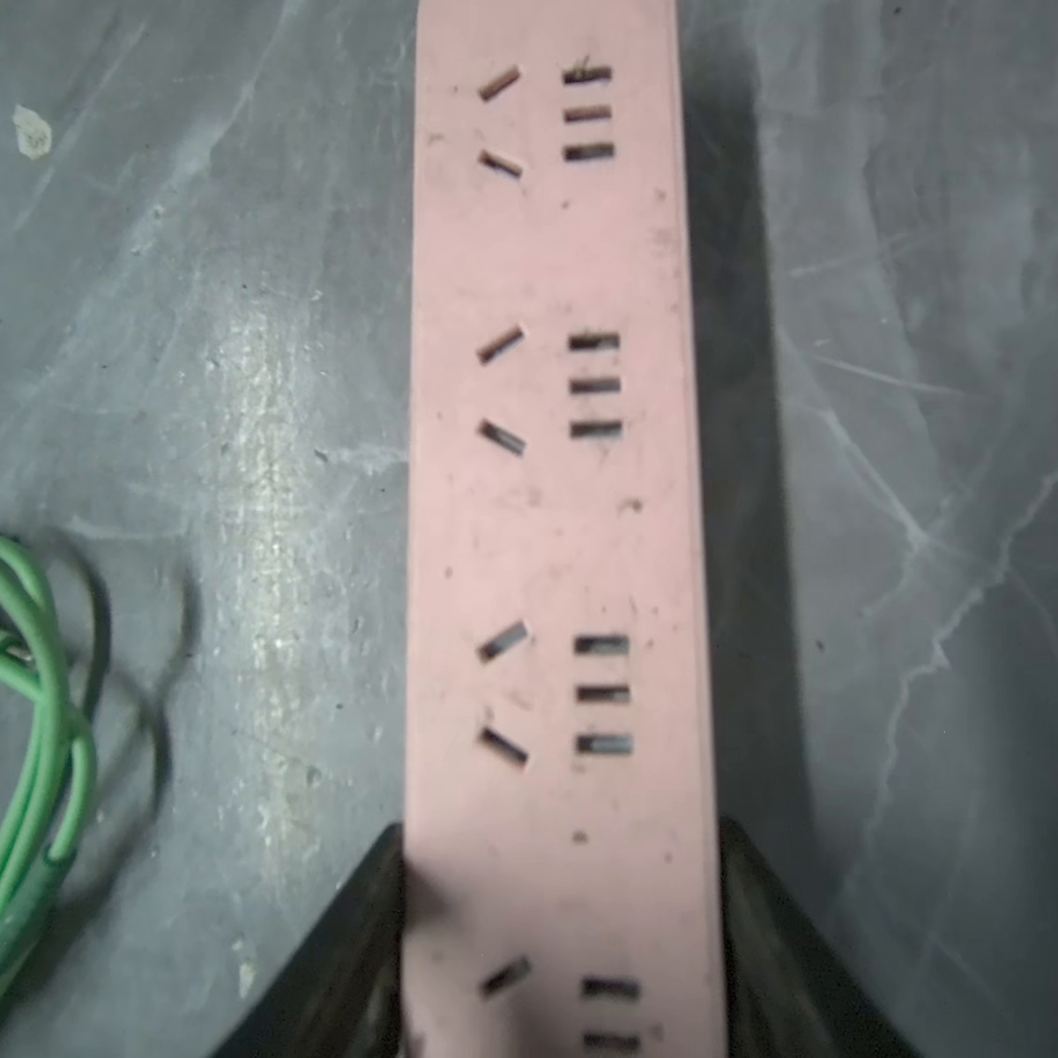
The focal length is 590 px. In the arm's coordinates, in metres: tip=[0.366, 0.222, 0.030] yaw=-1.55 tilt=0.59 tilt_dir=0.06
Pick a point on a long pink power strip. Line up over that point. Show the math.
Long pink power strip: pixel (553, 458)
Spot straight below the gripper: (546, 853)
Offset right in the image ≈ 0.001 m
Offset up in the image ≈ 0.056 m
Image right, in the arm's axes = (cos(yaw), sin(yaw)) = (cos(-1.55), sin(-1.55)) = (0.021, -1.000)
Image up, in the arm's axes = (-sin(yaw), cos(yaw)) = (1.000, 0.021)
Move = offset right · image right + offset up · image up = 0.001 · (0.021, -1.000) + 0.056 · (1.000, 0.021) = (0.056, 0.000) m
New position = tip + move = (0.366, 0.222) + (0.056, 0.000) = (0.422, 0.222) m
Distance to move = √(0.056² + 0.000²) = 0.056 m
Lined up before moving (within 0.02 m)? 0.056 ≥ 0.02, so no
